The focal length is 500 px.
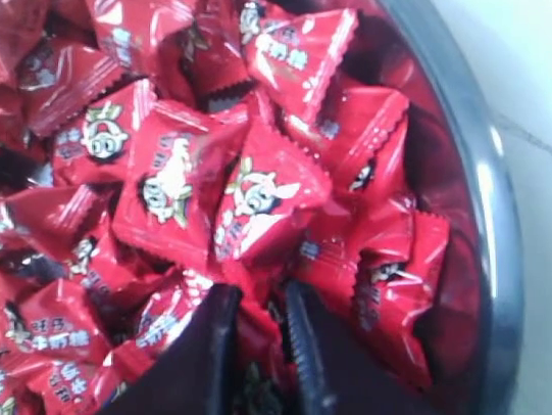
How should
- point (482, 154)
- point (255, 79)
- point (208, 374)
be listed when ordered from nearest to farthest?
point (208, 374), point (482, 154), point (255, 79)

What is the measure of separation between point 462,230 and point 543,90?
0.053 meters

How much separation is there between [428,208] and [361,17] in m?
0.050

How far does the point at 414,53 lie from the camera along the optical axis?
10.8cm

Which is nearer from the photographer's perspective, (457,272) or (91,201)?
(457,272)

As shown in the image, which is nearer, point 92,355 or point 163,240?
point 163,240

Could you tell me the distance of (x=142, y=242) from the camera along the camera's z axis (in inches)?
4.78

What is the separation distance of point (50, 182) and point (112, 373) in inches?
2.60

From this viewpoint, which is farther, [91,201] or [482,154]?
[91,201]

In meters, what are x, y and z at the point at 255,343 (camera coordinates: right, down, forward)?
(-0.004, 0.025, 0.094)

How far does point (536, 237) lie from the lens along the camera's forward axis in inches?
5.60

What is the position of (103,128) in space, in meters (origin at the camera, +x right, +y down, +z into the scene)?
(-0.048, -0.022, 0.138)

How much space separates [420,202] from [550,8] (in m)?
0.064

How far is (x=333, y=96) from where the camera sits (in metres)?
0.128

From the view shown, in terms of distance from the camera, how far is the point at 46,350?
0.444 feet

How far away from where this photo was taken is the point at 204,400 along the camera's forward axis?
65 mm

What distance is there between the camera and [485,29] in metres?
0.139

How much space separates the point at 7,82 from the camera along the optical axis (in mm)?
127

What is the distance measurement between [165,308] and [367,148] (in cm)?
6.7

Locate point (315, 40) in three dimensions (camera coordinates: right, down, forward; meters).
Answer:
(0.010, -0.041, 0.122)

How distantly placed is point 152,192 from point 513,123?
0.325 ft

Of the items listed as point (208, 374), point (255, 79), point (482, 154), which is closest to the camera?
point (208, 374)

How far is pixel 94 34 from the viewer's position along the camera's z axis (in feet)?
0.469
